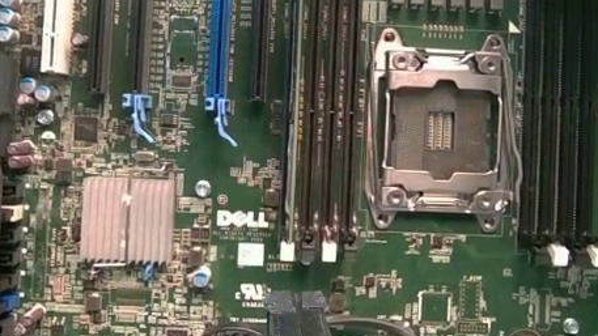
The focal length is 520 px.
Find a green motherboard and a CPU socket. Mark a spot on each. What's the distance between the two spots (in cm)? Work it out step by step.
Green motherboard: pixel (453, 276), depth ≈ 26.8 cm
CPU socket: pixel (439, 126), depth ≈ 26.8 cm
Offset in the image plane ≈ 7.9 cm
Depth offset = 26.8 − 26.8 = 0.0 cm
Total distance = √(offset in the image plane² + depth offset²) = √(7.9² + 0.0²) = 7.9 cm
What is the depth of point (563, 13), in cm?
27.1
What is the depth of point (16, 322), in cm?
26.1
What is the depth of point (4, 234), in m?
0.255
